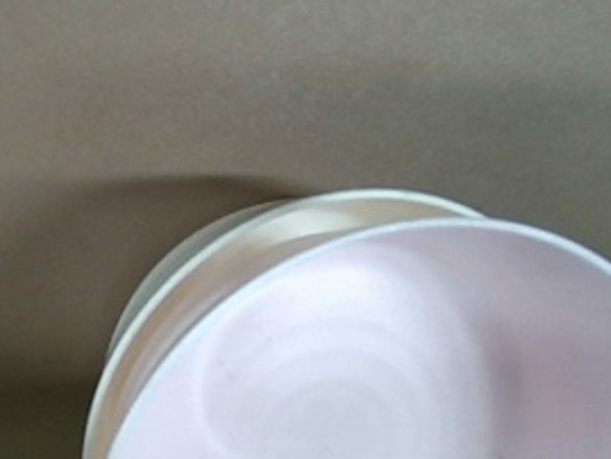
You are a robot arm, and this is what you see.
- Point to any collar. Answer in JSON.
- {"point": null}
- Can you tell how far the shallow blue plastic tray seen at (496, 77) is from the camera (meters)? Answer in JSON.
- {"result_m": null}
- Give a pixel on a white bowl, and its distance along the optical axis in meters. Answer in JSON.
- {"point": [160, 301], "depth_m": 0.184}
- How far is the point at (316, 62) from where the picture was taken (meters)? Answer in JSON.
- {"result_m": 0.218}
